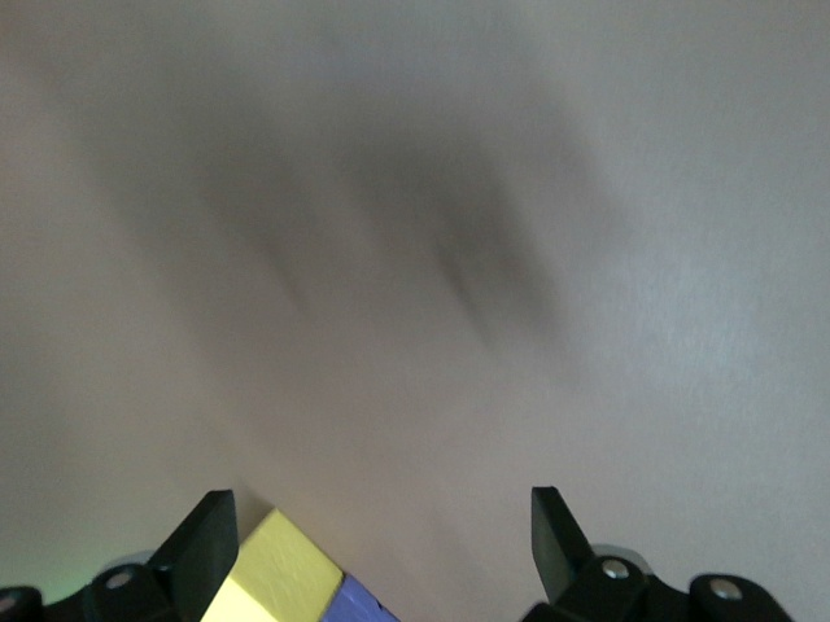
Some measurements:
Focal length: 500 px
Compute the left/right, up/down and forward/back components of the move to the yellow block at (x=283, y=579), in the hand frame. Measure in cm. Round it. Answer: Left 7 cm; down 11 cm; forward 11 cm
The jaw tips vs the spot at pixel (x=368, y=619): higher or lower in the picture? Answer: Higher
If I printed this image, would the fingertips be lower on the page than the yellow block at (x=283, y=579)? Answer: No
